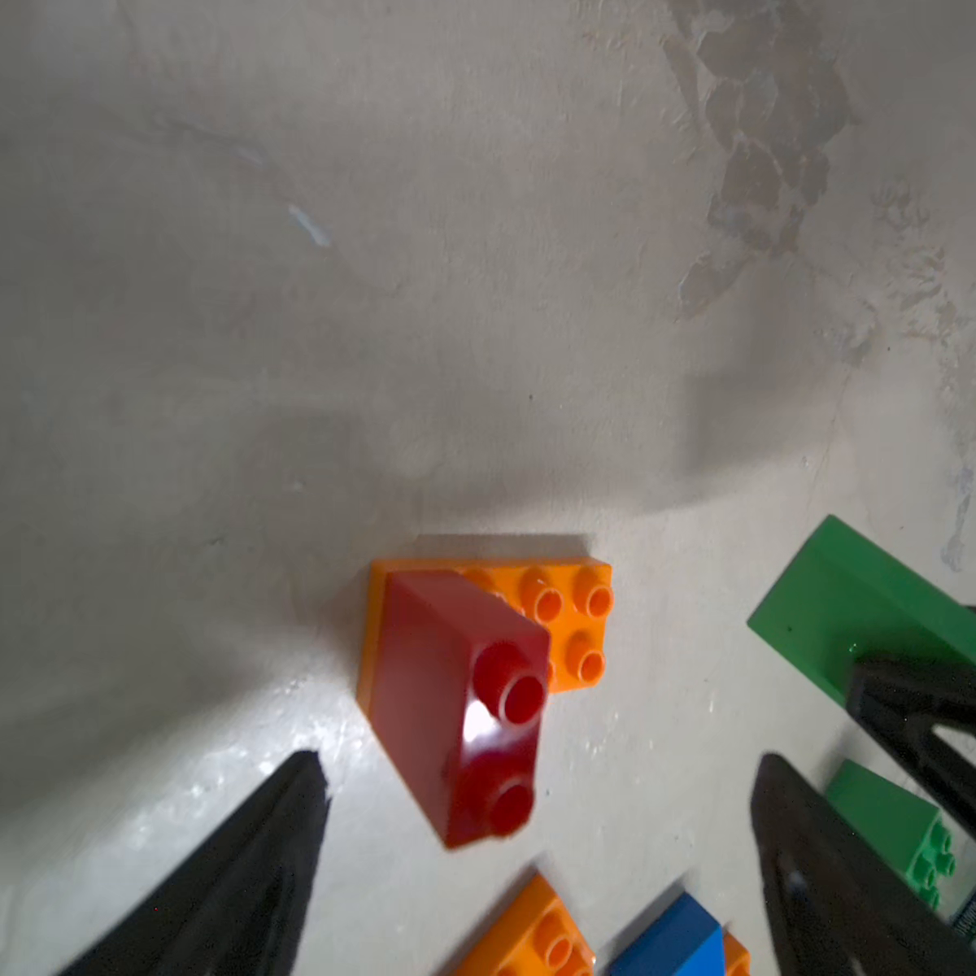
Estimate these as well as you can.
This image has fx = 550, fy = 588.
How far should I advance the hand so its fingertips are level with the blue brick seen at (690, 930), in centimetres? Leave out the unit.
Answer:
3.6
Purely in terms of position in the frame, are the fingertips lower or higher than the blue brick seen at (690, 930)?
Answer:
higher
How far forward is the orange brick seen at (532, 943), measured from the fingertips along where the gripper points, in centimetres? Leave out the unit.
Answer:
1.4
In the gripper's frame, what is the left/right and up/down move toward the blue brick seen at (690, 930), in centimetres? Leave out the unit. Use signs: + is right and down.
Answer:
[5.0, 12.2]
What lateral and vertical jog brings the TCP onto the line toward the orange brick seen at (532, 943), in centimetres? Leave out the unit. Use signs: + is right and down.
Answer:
[-0.3, 8.1]
